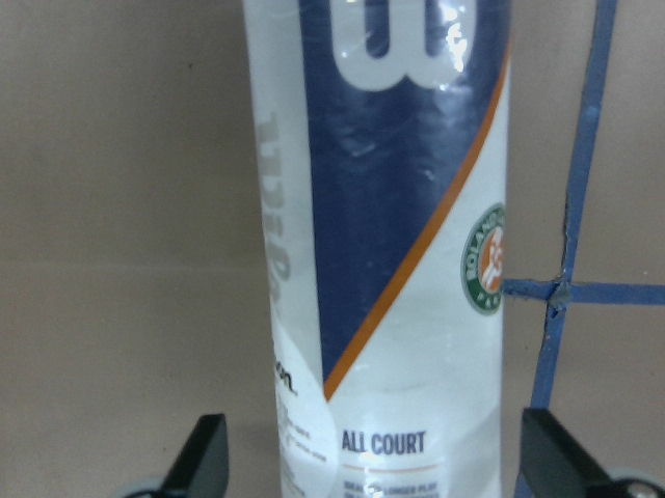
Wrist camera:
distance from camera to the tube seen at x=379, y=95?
The depth at the tube seen at x=379, y=95 is 101mm.
